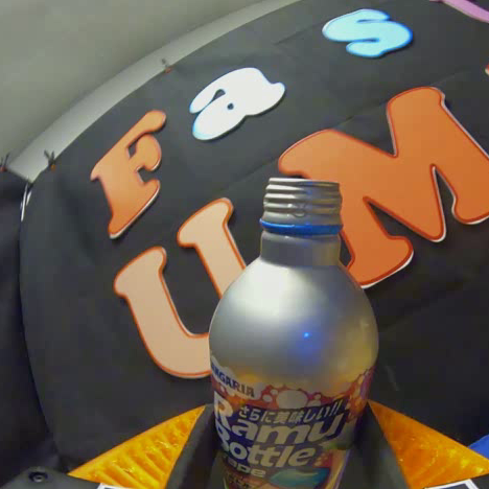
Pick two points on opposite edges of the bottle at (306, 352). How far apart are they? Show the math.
Physical size ≈ 5.2 cm
Edges: (209, 352), (376, 352)
Apparent size = 376 - 209 = 167 px
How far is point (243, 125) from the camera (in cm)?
62.0
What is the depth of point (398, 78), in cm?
58.1
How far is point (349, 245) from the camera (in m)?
0.507
